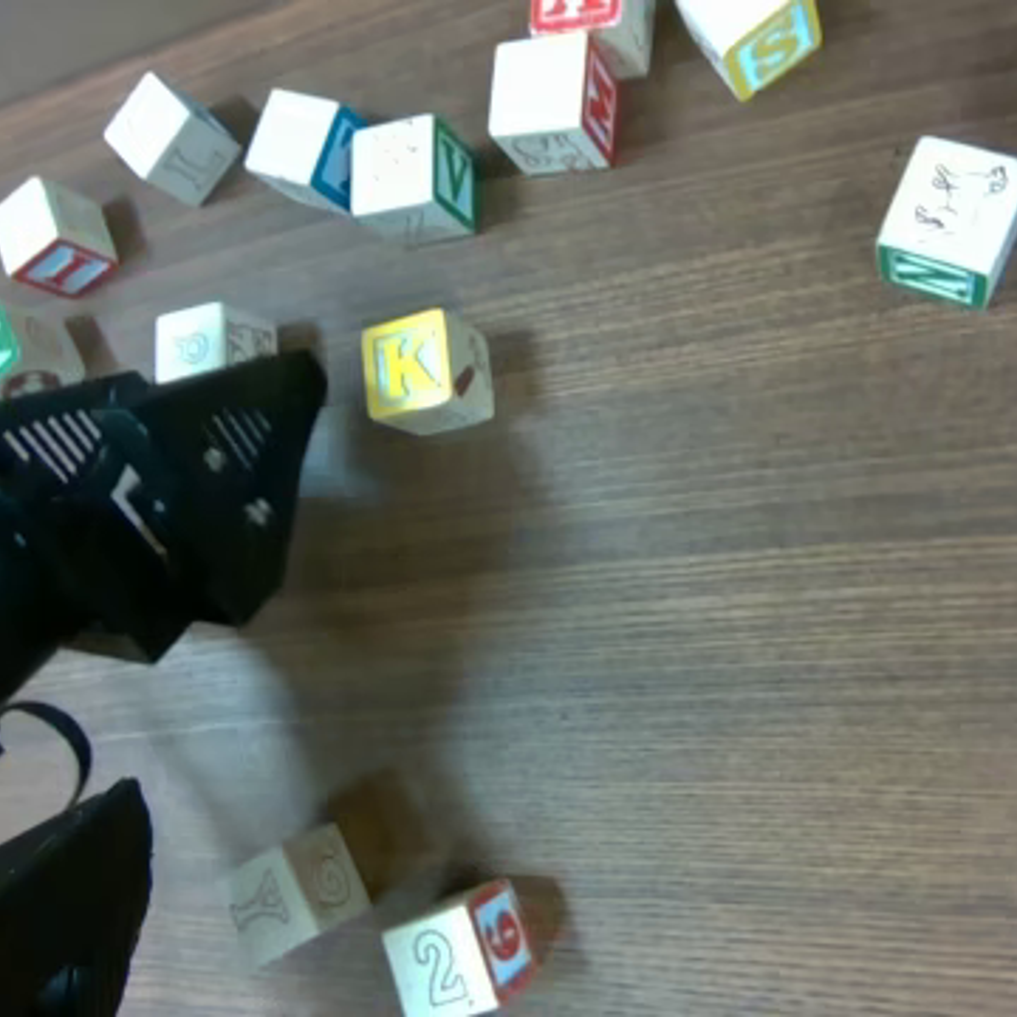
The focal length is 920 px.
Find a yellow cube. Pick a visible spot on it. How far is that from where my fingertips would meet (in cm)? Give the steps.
Where the fingertips would meet: at (588, 843), depth ≈ 9.5 cm
Yellow cube: at (425, 357), depth ≈ 27.9 cm
Forward = object depth - fingertip depth = 27.9 - 9.5 = 18.4 cm
Right of the fingertips ≈ -5.0 cm
Down from the fingertips ≈ -8.0 cm
Distance = √(forward² + right² + down²) = √(18.4² + (-5.0)² + (-8.0)²) = 20.7 cm
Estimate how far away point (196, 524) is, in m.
0.241
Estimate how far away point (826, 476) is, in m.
0.264
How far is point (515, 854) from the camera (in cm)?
28.4
